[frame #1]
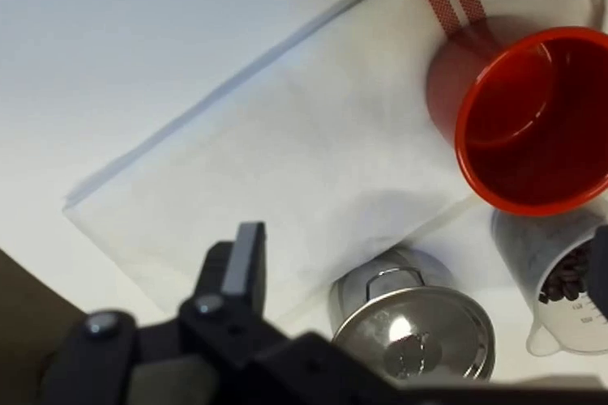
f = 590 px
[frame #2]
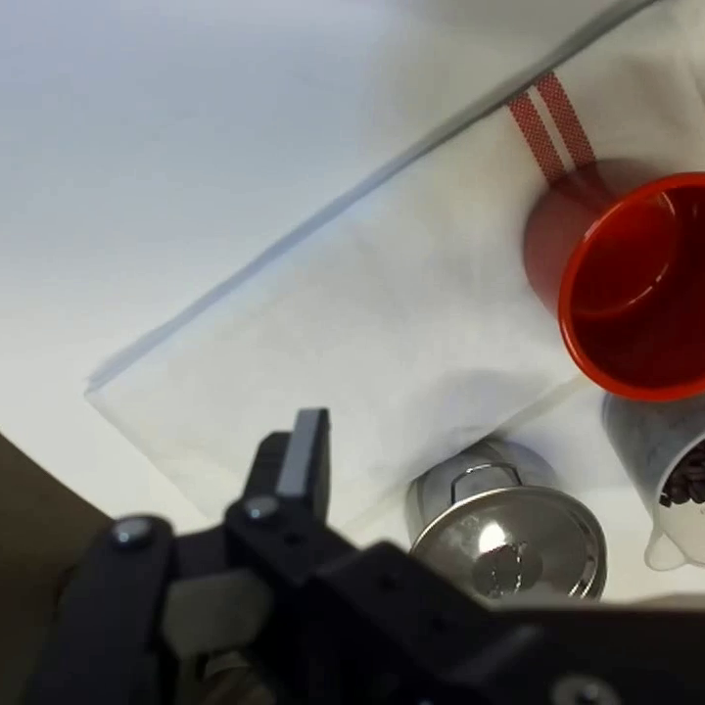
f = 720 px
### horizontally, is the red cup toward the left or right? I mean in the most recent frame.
right

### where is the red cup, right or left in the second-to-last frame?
right

